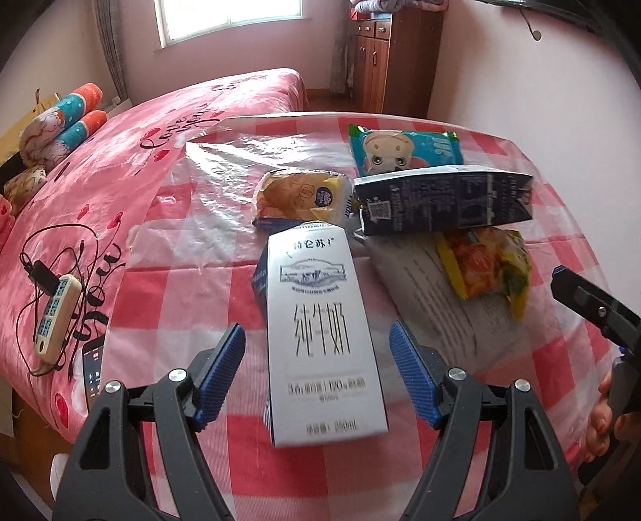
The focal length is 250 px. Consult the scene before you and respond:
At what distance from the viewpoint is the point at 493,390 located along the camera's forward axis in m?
0.062

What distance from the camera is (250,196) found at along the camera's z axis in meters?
0.222

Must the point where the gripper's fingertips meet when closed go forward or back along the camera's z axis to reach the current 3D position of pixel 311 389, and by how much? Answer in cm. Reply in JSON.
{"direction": "back", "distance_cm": 2.9}

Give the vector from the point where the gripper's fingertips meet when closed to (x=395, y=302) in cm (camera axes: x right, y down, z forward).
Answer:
(5.1, -0.9, 2.1)

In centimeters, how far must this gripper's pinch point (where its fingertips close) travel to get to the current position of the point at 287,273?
3.4

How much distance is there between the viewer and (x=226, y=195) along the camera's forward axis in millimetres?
224

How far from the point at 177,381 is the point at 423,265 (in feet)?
0.474

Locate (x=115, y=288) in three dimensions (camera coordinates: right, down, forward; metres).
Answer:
(-0.311, 0.042, 0.283)

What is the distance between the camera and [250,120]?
298mm

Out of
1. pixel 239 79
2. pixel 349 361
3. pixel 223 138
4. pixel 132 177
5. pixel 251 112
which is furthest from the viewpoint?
pixel 239 79

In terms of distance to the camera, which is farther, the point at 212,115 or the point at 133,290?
the point at 212,115

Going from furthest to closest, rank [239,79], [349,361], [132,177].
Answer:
[239,79] > [132,177] > [349,361]

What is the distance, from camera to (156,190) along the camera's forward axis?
1.343 ft

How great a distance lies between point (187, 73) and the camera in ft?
5.345

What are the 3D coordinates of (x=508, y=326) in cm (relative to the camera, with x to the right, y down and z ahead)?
(13.7, 4.6, 13.2)

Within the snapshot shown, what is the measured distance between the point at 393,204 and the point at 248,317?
0.381 feet

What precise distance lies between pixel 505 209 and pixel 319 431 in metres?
0.168

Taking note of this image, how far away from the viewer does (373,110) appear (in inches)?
55.86

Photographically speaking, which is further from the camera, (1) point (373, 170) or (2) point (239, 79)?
(2) point (239, 79)

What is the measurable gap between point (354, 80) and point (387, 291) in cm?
223.3

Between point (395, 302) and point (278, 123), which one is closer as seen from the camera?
point (395, 302)

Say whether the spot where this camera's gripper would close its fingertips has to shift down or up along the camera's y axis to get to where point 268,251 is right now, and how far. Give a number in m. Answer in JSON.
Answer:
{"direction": "up", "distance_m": 0.042}

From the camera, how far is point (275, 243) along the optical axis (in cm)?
15.7

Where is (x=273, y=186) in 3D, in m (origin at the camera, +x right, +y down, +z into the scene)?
(-0.036, -0.063, 0.195)

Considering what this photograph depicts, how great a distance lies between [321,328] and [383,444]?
81mm

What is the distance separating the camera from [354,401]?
0.329 feet

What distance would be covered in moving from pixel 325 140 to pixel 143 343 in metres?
0.288
